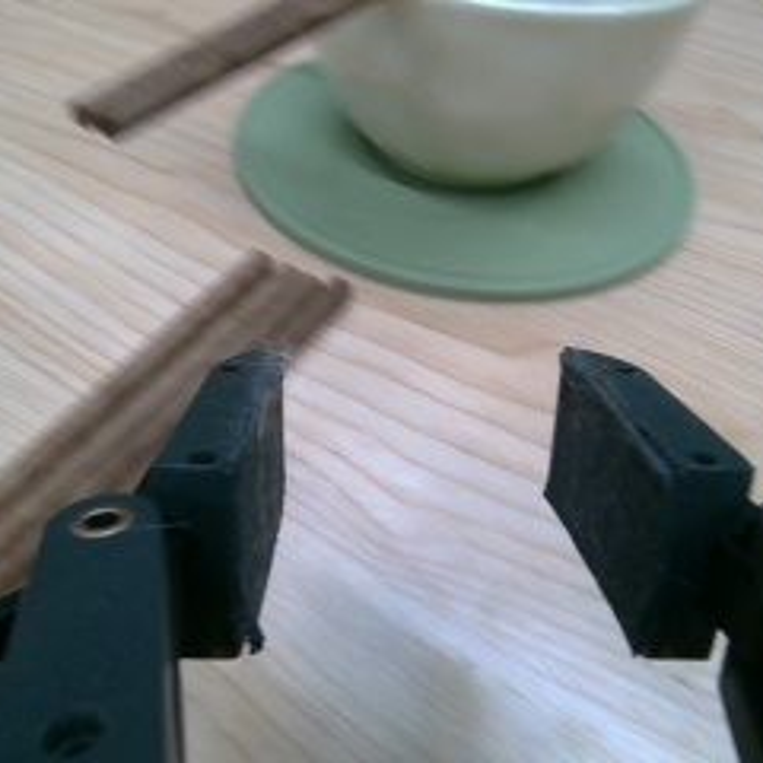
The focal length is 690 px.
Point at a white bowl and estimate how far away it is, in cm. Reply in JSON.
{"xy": [491, 87], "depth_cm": 17.7}
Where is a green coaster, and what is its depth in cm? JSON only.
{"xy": [554, 236], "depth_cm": 21.2}
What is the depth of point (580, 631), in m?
0.135
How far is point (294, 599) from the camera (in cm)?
13.5
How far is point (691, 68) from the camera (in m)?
0.311
